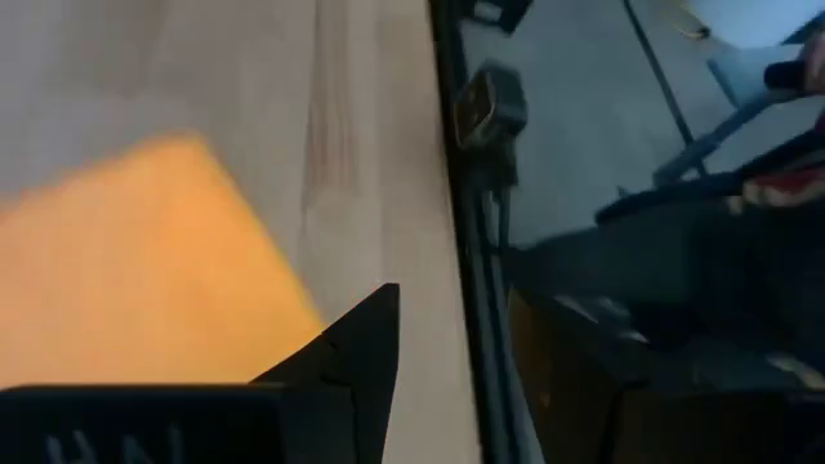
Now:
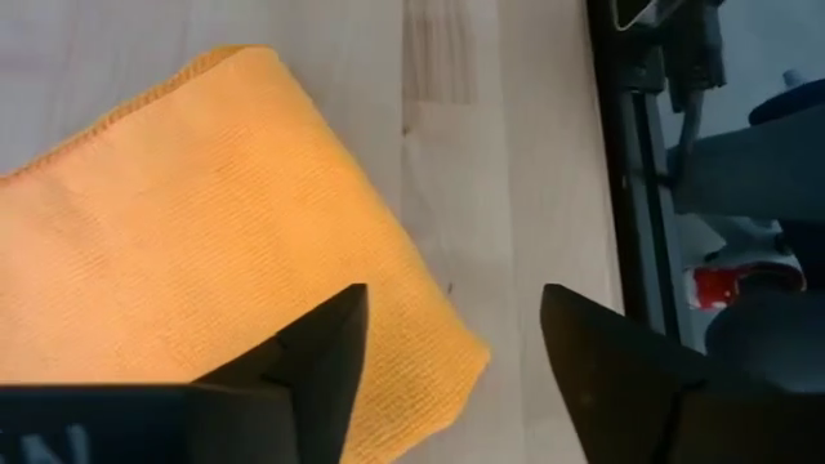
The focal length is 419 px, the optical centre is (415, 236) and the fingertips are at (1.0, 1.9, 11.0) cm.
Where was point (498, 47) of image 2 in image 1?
[377, 151]
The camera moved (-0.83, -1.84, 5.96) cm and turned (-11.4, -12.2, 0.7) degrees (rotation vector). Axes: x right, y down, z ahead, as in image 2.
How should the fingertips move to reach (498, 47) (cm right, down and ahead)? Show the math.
Same point in image 1: (377, 151)
Lens distortion: small
With the camera's turn undone = (377, 151) rotated by (11.4, 12.2, -0.7) degrees = (466, 59)
Disparity in x = 466 - 498 = -32 px
Pixels from centre = 466 - 415 = 51 px
Depth = (focal length · move right - pixels from centre · move ahead) / disparity = (419 · (-0.83) - 51 · 5.96) / (-32) = (-347.77 - 303.96) / (-32) = -651.73 / (-32) = 20.4 cm
Right of the camera = (x - centre x) · depth / focal length = (498 - 415) · 20.4 / 419 = 4.0 cm
Down from the camera = (y - centre y) · depth / focal length = (47 - 236) · 20.4 / 419 = -9.2 cm
From the fingertips = (right, down, depth) - fingertips = (4.0, -9.2, 20.4) - (1.0, 1.9, 11.0) = (3.0, -11.1, 9.4) cm
Between the fingers? no
